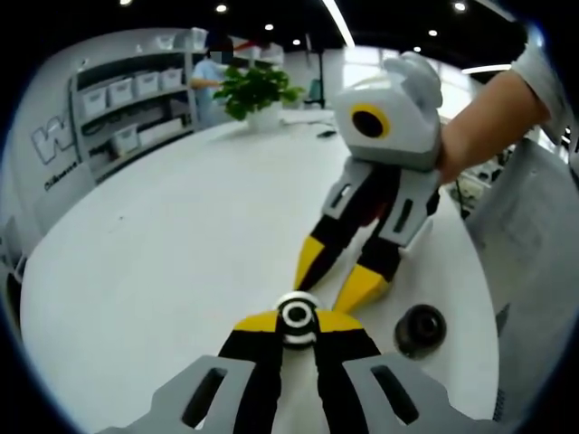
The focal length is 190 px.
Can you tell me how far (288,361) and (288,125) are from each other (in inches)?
35.45

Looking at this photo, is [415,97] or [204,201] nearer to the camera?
[415,97]

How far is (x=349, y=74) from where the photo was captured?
132.57 inches

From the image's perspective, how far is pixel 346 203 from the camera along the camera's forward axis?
0.150 m

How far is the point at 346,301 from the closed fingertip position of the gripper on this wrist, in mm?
31

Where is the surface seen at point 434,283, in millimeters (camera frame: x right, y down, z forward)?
(136, 59, 146)

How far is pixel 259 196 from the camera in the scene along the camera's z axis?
286 mm

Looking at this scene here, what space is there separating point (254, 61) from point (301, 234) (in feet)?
12.668

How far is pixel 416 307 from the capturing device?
113 mm

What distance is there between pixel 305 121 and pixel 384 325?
3.124 feet

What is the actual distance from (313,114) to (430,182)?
4.179ft

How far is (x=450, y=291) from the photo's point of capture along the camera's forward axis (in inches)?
5.27

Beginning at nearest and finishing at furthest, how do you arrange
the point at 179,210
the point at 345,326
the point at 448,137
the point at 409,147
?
the point at 345,326, the point at 409,147, the point at 448,137, the point at 179,210

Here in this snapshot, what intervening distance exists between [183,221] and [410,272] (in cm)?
29.2

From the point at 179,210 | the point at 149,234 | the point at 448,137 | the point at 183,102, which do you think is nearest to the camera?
the point at 448,137

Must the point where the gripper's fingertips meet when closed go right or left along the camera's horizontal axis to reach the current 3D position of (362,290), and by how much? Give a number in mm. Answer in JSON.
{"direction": "right", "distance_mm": 39}

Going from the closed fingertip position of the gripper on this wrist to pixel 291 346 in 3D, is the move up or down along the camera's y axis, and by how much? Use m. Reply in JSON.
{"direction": "down", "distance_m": 0.025}

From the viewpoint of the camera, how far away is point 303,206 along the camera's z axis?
258mm

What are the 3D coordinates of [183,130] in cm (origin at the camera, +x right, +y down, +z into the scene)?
(-138.2, -113.9, 189.5)

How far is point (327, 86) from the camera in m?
3.649

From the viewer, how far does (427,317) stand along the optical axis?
10.2cm

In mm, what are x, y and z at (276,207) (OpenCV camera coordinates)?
(-25, -21, 259)

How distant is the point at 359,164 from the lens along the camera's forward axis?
0.160 metres

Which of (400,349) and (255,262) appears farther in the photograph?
(255,262)

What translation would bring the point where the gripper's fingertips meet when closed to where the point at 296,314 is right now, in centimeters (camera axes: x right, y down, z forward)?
(-0.3, 0.4, 0.6)

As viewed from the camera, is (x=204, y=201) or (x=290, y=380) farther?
(x=204, y=201)

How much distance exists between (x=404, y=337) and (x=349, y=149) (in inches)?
6.01
